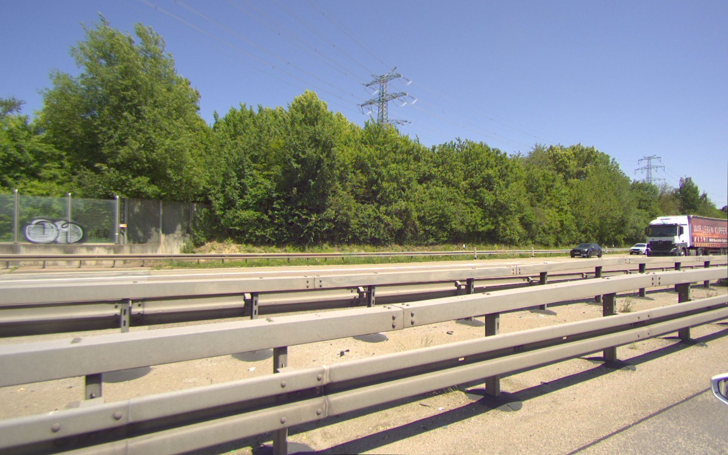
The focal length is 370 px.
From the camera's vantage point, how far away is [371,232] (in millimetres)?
31969

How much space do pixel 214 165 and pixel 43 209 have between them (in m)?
9.42

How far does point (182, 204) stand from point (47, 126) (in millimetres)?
8185

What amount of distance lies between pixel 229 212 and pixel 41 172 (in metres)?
10.1

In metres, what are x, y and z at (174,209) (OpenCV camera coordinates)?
(-12.49, -1.28, 24.19)

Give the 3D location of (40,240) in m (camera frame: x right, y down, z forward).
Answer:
(-7.59, 0.23, 8.67)

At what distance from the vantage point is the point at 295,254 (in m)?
24.0

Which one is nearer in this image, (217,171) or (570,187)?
(217,171)

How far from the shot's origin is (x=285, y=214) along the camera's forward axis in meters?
27.8

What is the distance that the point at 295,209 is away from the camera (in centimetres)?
2709

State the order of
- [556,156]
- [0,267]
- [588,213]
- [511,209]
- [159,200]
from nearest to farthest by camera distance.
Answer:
[0,267] → [159,200] → [511,209] → [588,213] → [556,156]

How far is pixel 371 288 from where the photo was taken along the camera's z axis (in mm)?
5722

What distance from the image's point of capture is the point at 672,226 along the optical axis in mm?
36514

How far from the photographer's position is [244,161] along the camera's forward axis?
28.6 m

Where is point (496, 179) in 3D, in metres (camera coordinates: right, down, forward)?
(15.16, -5.74, 43.58)

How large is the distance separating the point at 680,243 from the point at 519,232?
15687mm

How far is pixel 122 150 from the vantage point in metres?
20.4

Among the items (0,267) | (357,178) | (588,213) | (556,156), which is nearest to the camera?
(0,267)

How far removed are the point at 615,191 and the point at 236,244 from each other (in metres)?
63.7

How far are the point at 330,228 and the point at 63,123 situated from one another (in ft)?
62.1

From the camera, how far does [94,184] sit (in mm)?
20786

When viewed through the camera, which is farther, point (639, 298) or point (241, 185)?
point (241, 185)

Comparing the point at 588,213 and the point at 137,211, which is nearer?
the point at 137,211
